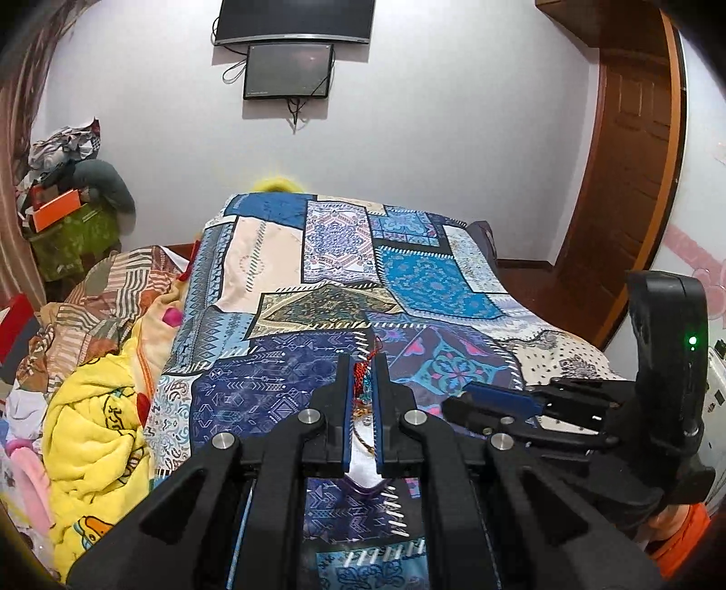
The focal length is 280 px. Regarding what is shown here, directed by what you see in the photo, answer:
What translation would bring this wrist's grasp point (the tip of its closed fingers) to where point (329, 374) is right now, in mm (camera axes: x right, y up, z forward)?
(-38, -54, 163)

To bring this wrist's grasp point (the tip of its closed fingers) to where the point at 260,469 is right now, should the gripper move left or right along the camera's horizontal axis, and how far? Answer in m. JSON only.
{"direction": "left", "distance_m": 0.026}

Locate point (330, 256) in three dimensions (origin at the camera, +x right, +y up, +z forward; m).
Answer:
(-0.077, 0.082, 0.621)

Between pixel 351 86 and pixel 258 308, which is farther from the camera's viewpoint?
pixel 351 86

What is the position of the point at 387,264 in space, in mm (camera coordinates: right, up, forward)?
(53, 64, 639)

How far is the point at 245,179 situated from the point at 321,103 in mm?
536

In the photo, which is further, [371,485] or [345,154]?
[345,154]

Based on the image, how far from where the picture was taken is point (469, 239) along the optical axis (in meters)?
0.792

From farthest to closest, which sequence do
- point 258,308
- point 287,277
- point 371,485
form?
point 287,277 → point 258,308 → point 371,485

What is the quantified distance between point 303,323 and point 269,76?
118.1 cm

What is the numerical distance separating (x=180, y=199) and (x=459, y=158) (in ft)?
5.069

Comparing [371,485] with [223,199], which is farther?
[223,199]

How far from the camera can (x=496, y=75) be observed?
1.089 metres

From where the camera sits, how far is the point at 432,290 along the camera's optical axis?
594 millimetres

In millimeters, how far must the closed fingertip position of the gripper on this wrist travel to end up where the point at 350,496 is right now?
153

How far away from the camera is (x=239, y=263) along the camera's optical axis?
518 mm

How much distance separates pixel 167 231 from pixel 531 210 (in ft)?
7.684

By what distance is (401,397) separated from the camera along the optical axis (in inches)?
3.56

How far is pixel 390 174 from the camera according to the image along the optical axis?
137.8 centimetres

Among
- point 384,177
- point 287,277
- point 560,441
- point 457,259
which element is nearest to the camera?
point 560,441

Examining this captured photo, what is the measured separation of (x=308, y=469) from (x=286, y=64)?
4.512ft

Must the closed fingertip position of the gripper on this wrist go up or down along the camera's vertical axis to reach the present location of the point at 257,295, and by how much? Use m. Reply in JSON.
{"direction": "up", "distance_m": 0.030}

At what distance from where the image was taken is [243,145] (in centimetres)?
112.9

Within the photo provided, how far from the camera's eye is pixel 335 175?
1326 mm

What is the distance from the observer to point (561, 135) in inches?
53.01

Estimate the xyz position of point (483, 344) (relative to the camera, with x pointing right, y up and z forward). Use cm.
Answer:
(17.4, -7.5, 37.6)

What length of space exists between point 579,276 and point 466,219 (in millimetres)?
1020
